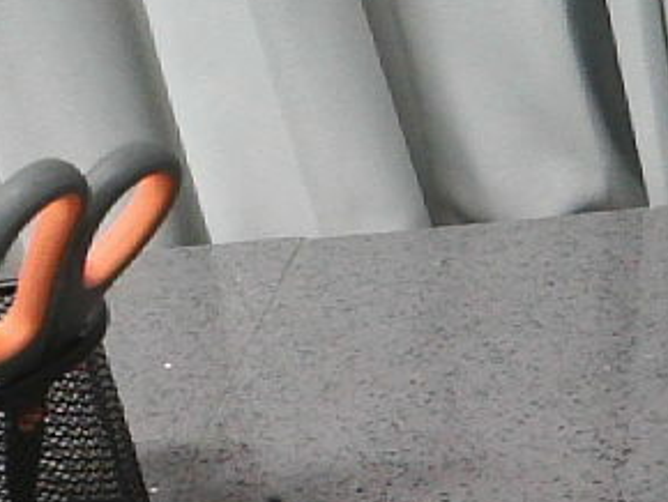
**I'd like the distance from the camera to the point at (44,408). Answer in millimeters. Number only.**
325

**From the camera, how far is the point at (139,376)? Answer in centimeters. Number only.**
51.8

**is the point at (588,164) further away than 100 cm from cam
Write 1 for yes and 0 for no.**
0

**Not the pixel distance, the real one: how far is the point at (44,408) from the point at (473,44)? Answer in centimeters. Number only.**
37.0

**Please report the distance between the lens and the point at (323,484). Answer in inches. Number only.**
16.3

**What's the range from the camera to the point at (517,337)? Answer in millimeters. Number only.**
489

